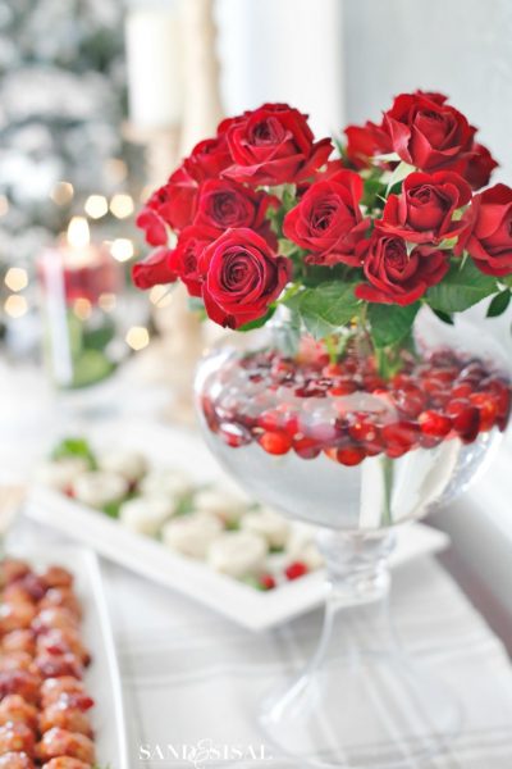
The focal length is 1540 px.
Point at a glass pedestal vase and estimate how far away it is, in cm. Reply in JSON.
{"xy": [360, 676], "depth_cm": 103.8}
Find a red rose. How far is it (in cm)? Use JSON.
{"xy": [274, 146], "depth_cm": 86.4}
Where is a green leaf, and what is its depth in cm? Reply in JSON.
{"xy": [325, 306], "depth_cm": 86.7}
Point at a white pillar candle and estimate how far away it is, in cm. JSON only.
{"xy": [154, 66], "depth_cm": 159.9}
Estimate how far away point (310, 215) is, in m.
0.86
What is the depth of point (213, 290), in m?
0.85
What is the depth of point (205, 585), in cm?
112.1
